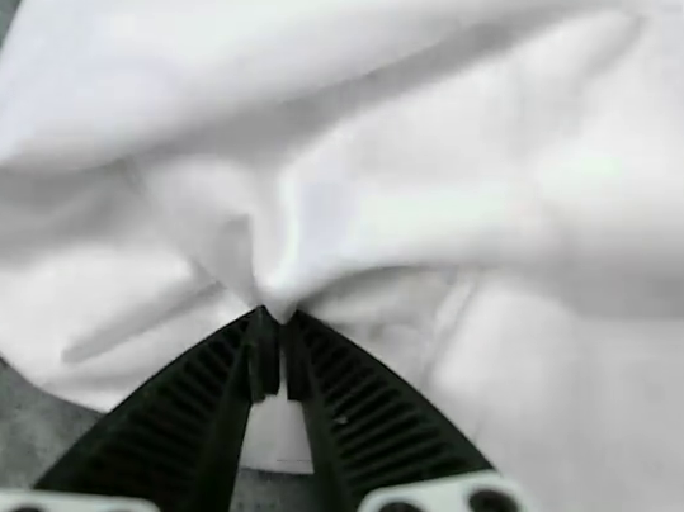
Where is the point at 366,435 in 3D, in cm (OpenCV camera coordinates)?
(0.4, 3.0, 9.9)

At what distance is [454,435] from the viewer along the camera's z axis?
9.9 cm

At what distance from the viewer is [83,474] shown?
9.0 cm

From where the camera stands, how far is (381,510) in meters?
0.082

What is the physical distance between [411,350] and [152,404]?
62mm

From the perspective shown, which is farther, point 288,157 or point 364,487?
point 288,157

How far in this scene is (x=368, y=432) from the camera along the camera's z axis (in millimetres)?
100

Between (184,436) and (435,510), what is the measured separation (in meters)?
0.042

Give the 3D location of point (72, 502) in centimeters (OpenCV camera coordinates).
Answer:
(-3.7, 3.4, 7.9)

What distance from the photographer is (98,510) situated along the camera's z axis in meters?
0.079

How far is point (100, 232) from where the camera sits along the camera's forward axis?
141 mm

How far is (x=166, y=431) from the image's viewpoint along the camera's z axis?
9.9 cm

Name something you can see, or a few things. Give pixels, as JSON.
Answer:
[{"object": "soft white cloth shirt", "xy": [355, 124]}]

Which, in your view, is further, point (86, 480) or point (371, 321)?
point (371, 321)

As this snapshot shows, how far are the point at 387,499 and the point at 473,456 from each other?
0.019m

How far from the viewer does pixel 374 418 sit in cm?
10.2

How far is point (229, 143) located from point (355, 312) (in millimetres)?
50

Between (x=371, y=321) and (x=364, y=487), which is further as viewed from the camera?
(x=371, y=321)
